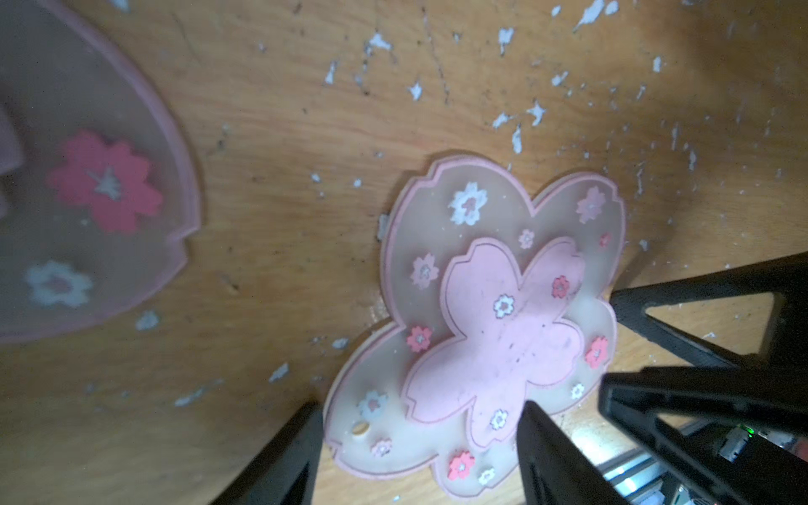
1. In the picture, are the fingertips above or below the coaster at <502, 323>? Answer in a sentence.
The fingertips appear below the coaster at <502, 323> in the picture.
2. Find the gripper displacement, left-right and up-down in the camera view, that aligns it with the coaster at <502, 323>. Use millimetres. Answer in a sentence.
You'd go 41 mm right and 8 mm up.
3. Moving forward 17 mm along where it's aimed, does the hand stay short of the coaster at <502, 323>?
yes
